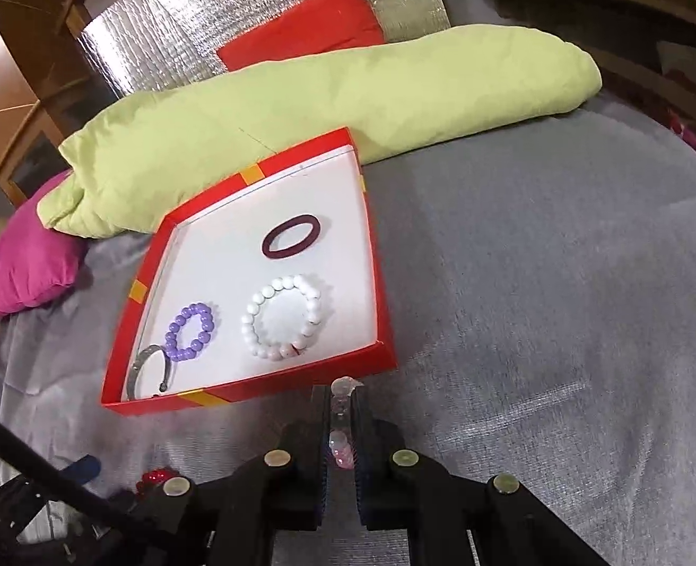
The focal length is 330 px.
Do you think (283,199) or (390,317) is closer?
(390,317)

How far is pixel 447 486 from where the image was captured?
6.1 cm

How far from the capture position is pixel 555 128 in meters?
0.287

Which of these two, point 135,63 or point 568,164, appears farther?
point 135,63

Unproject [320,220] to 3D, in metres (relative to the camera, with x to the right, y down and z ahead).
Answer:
(-0.024, -0.054, 0.279)

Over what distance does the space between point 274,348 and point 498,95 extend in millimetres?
332

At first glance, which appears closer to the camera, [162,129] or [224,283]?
[224,283]

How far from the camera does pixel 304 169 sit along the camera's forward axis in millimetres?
353

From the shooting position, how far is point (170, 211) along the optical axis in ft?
1.273

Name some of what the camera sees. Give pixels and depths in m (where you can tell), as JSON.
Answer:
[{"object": "red tray", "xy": [295, 370], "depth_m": 0.167}, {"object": "clear pink bracelet", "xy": [343, 452]}]

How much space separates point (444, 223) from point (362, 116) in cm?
16.2

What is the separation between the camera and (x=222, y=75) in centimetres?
36.7

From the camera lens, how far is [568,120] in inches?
11.40

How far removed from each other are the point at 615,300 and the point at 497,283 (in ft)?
0.273

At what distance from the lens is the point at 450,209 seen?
252mm

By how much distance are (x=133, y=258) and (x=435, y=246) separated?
0.478 metres

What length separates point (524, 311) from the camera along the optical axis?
0.174m

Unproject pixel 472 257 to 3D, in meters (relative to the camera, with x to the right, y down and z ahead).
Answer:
(0.086, -0.018, 0.213)
